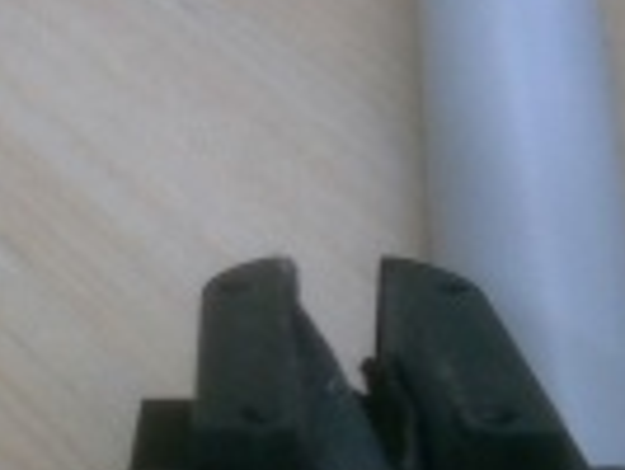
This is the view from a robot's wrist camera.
Estimate depth: the point at (x=411, y=21). (in cm)
16.6 centimetres

What's the depth to the point at (x=256, y=312) in cm?
9.2 centimetres

What's farther from the viewpoint: the point at (x=274, y=368) or the point at (x=91, y=415)?
the point at (x=91, y=415)

Camera distance of the point at (x=110, y=307) in cm?
14.8 centimetres

Can you tell if the point at (x=54, y=317) is more than 30 centimetres away from the camera? Write 1 for yes and 0 for no.
0

How far away from the viewer does the point at (x=439, y=157) sit in cm?
14.6 centimetres

The point at (x=110, y=307) and the point at (x=91, y=415): distance in cm?
1.6 centimetres

